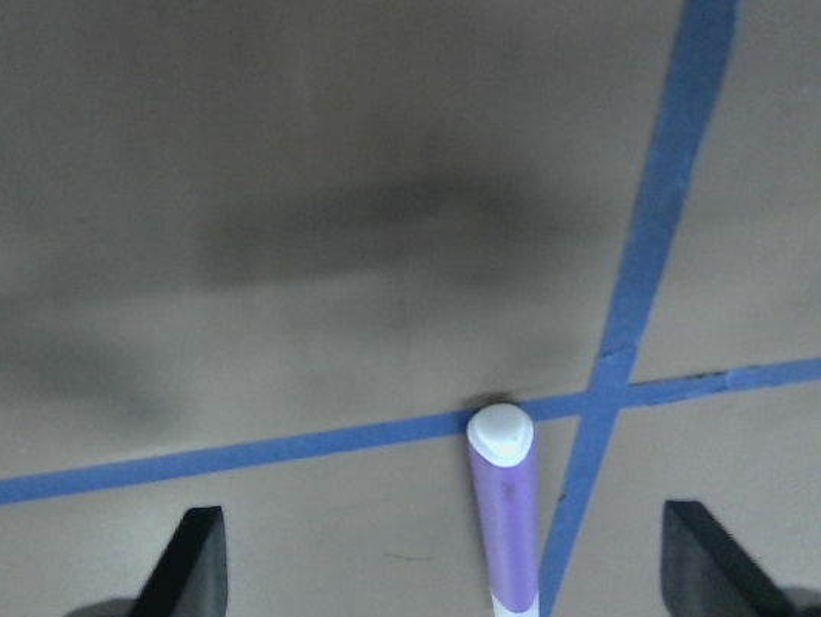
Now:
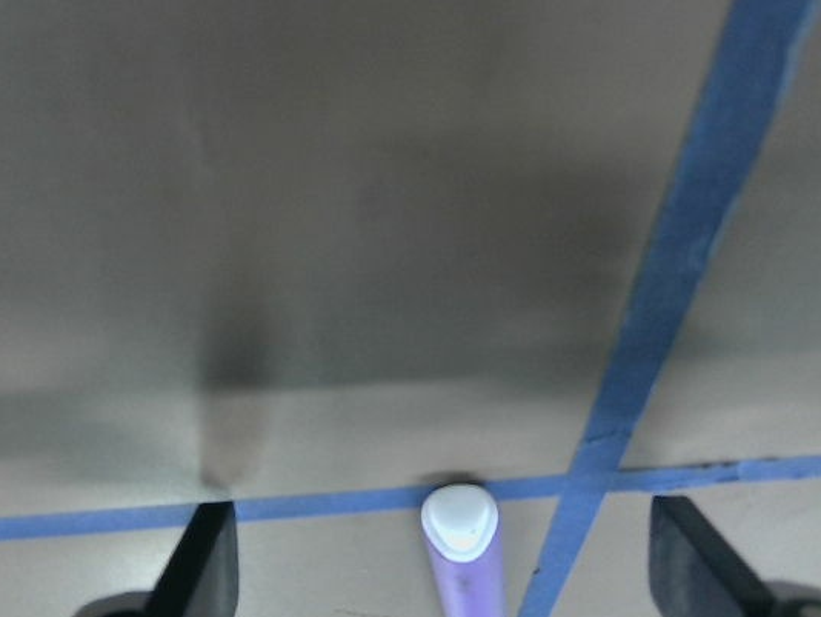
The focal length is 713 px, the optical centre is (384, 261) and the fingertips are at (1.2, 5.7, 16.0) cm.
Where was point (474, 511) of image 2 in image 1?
[513, 424]
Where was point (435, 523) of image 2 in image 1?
[480, 436]
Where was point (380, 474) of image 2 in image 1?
[427, 401]
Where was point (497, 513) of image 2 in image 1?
[532, 425]
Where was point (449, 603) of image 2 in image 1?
[493, 520]
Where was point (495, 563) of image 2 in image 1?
[531, 478]
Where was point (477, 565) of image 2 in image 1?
[519, 471]
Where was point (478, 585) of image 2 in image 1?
[520, 493]
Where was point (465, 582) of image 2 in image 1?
[509, 490]
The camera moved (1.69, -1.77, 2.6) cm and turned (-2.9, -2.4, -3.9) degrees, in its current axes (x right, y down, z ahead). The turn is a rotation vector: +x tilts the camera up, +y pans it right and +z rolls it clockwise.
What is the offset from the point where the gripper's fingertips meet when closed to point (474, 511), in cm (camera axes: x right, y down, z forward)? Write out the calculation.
Match in image 1: (513, 424)
Lens distortion: small
Without the rotation = (513, 424) rotated by (2.9, 2.4, 3.9) degrees = (532, 397)
Parallax in y = 397 - 511 = -114 px
Pixels from centre = 397 - 261 = 136 px
Depth = (focal length · move down - pixels from centre · move ahead) / parallax = (713 · (-1.77) - 136 · 2.6) / (-114) = (-1262.01 - 353.6) / (-114) = -1615.61 / (-114) = 14.2 cm
Right of the camera = (x - centre x) · depth / focal length = (474 - 384) · 14.2 / 713 = 1.8 cm
Down from the camera = (y - centre y) · depth / focal length = (511 - 261) · 14.2 / 713 = 5.0 cm
From the fingertips = (right, down, depth) - fingertips = (1.8, 5.0, 14.2) - (1.2, 5.7, 16.0) = (0.6, -0.7, -1.8) cm
Would the fingertips close on that exact spot? yes
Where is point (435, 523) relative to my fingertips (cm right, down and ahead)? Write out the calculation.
Match in image 1: (480, 436)
Lens distortion: small
Without the rotation = (480, 436) rotated by (2.9, 2.4, 3.9) degrees = (498, 406)
Parallax in y = 406 - 523 = -117 px
Pixels from centre = 406 - 261 = 145 px
Depth = (focal length · move down - pixels from centre · move ahead) / parallax = (713 · (-1.77) - 145 · 2.6) / (-117) = (-1262.01 - 377) / (-117) = -1639.01 / (-117) = 14.0 cm
Right of the camera = (x - centre x) · depth / focal length = (435 - 384) · 14.0 / 713 = 1.0 cm
Down from the camera = (y - centre y) · depth / focal length = (523 - 261) · 14.0 / 713 = 5.1 cm
From the fingertips = (right, down, depth) - fingertips = (1.0, 5.1, 14.0) - (1.2, 5.7, 16.0) = (-0.2, -0.6, -2.0) cm
Would the fingertips close on that exact spot? yes
